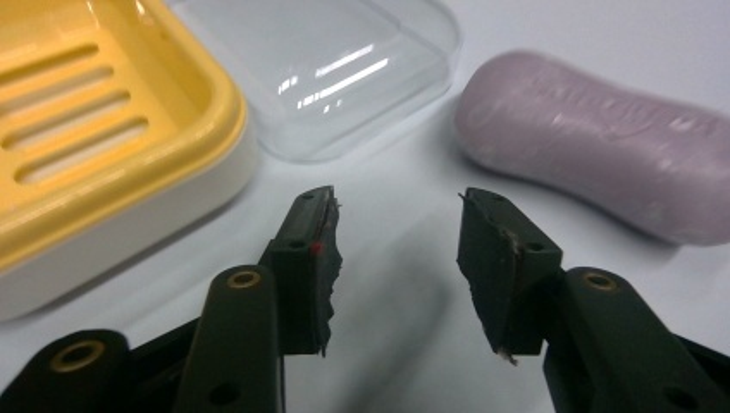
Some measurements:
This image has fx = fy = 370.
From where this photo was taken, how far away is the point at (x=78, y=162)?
about 13.5 centimeters
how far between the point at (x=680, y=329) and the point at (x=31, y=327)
about 19.2 centimeters
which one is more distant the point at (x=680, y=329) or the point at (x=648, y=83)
the point at (x=648, y=83)
